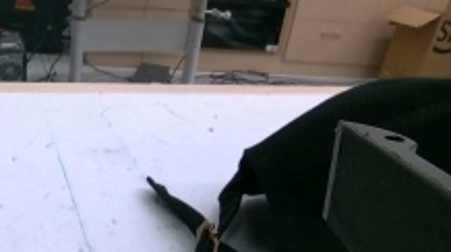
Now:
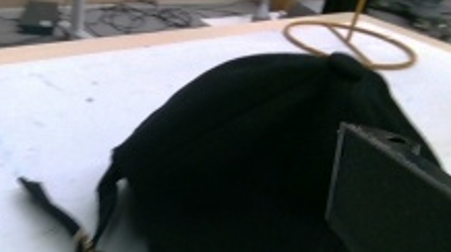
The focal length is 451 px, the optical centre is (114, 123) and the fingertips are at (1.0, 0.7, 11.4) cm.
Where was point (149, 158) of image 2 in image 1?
[283, 154]
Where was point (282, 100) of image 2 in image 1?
[423, 112]
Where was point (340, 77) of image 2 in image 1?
out of view
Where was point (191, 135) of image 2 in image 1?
[323, 140]
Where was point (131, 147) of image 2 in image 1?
[261, 149]
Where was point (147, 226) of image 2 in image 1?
[273, 226]
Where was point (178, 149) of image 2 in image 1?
[310, 152]
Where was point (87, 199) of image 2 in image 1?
[208, 206]
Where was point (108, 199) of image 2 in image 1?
[231, 204]
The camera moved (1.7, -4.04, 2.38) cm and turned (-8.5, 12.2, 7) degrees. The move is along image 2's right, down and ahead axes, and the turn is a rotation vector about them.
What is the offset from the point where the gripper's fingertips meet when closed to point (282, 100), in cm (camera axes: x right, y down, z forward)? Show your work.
Match in image 1: (423, 112)
Lens distortion: small
Corrected for the turn = (423, 112) rotated by (8.5, -12.2, -7) degrees = (296, 20)
Shift in y = 20 − 100 = -80 px
Pixels from centre = 20 − 123 = -103 px
Depth = (focal length × move down − pixels from centre × move ahead) / shift = (451 × (-4.04) − (-103) × 2.38) / (-80) = (-1822.04 − (-245.14)) / (-80) = -1576.9 / (-80) = 19.7 cm
Right of the camera = (x − centre x) × depth / focal length = (282 − 114) × 19.7 / 451 = 7.3 cm
Down from the camera = (y − centre y) × depth / focal length = (100 − 123) × 19.7 / 451 = -1.0 cm
Offset = (right, down, depth) − fingertips = (7.3, -1.0, 19.7) − (1.0, 0.7, 11.4) = (6.3, -1.7, 8.3) cm
Is that point where the fingertips would close? no
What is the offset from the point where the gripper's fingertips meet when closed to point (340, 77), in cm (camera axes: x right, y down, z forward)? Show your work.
Match in image 1: out of view, so can't triangulate
Estimated depth ≈ 19.1 cm
Right of the camera = (x − centre x) × depth / focal length = (340 − 114) × 19.1 / 451 = 9.6 cm
Down from the camera = (y − centre y) × depth / focal length = (77 − 123) × 19.1 / 451 = -1.9 cm
Offset = (right, down, depth) − fingertips = (9.6, -1.9, 19.1) − (1.0, 0.7, 11.4) = (8.6, -2.6, 7.7) cm
Is that point where the fingertips would close? no
